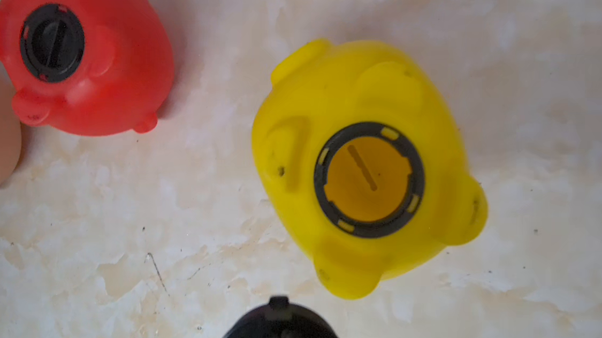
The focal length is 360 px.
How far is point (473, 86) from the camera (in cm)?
23.4
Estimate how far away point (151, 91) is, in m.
0.245
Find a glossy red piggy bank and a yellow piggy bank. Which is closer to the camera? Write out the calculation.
Glossy red piggy bank: pixel (74, 31), depth ≈ 21.3 cm
Yellow piggy bank: pixel (377, 196), depth ≈ 15.9 cm
Comparison: 15.9 < 21.3
Closer: yellow piggy bank
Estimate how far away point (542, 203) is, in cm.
21.5
